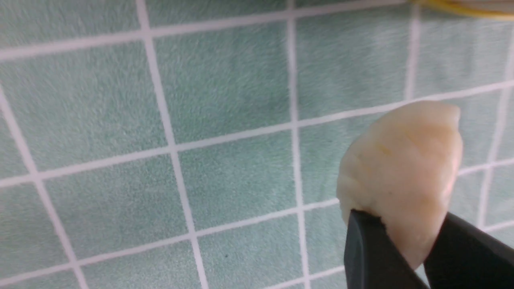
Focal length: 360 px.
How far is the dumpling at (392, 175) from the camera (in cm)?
11.0
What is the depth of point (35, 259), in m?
0.143
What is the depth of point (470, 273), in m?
0.090
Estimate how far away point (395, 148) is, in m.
0.107
